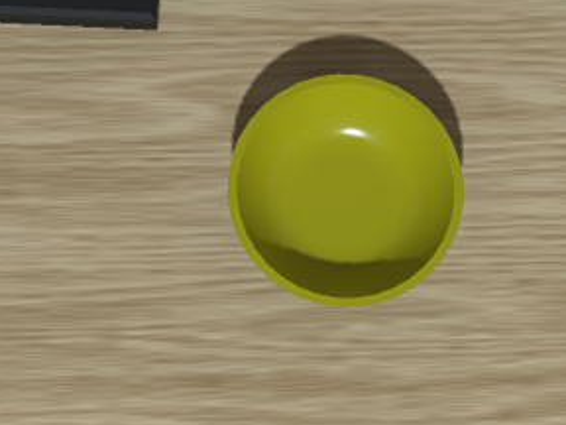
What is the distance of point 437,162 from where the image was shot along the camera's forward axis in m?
0.567

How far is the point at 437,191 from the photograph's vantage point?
56.7 centimetres

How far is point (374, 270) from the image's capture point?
56.7cm

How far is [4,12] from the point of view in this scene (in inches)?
22.54

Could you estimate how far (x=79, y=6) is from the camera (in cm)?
57.2

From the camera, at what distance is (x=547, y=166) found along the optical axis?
0.583 metres

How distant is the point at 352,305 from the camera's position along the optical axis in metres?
0.552

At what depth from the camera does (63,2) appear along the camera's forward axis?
57.2cm

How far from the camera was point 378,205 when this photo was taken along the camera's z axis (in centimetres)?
57.5
